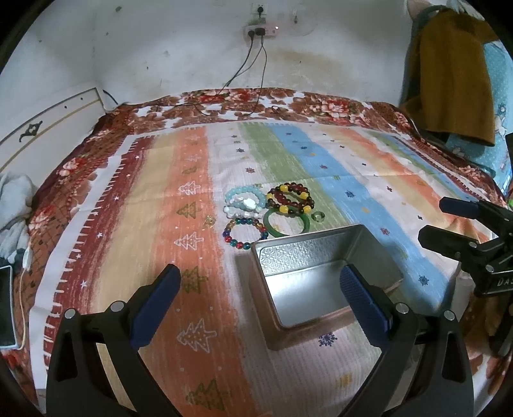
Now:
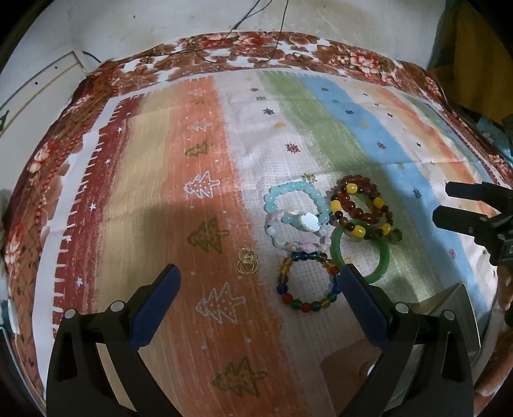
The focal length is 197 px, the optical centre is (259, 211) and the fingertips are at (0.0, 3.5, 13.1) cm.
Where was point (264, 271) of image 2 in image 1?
[218, 227]
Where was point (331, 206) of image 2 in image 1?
[266, 197]
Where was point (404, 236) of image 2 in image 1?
[328, 217]
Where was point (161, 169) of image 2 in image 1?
[165, 180]
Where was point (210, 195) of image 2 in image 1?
[194, 193]
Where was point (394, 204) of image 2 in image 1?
[324, 199]
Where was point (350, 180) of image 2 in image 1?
[286, 185]
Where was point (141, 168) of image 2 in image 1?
[152, 179]
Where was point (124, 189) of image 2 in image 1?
[140, 189]
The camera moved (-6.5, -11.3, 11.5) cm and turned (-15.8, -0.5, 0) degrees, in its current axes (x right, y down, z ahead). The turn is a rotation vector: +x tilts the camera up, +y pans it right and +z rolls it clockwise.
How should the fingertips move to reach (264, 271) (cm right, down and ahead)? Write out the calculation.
Match in image 1: (218, 227)
Lens distortion: small
With the camera's turn undone = (218, 227) rotated by (15.8, 0.5, 0) degrees = (219, 172)
Shift in y = 172 - 271 = -99 px
Pixels from centre = 172 - 211 = -39 px
Depth = (focal length * move down - pixels from centre * move ahead) / shift = (197 * (-11.3) - (-39) * 11.5) / (-99) = (-2226.1 - (-448.5)) / (-99) = -1777.6 / (-99) = 18.0 cm
Right of the camera: about 0.5 cm
Down from the camera: about 5.7 cm
From the fingertips = (right, down, depth) - fingertips = (0.5, 5.7, 18.0) - (0.0, 3.5, 13.1) = (0.5, 2.2, 4.9) cm
Between the fingers? no
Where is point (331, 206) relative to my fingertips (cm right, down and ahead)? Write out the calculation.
Match in image 1: (266, 197)
Lens distortion: small
With the camera's turn undone = (266, 197) rotated by (15.8, 0.5, 0) degrees = (268, 140)
Shift in y = 140 - 206 = -66 px
Pixels from centre = 140 - 211 = -71 px
Depth = (focal length * move down - pixels from centre * move ahead) / shift = (197 * (-11.3) - (-71) * 11.5) / (-66) = (-2226.1 - (-816.5)) / (-66) = -1409.6 / (-66) = 21.4 cm
Right of the camera: about 8.1 cm
Down from the camera: about -0.7 cm
From the fingertips = (right, down, depth) - fingertips = (8.1, -0.7, 21.4) - (0.0, 3.5, 13.1) = (8.1, -4.2, 8.3) cm
Between the fingers? no
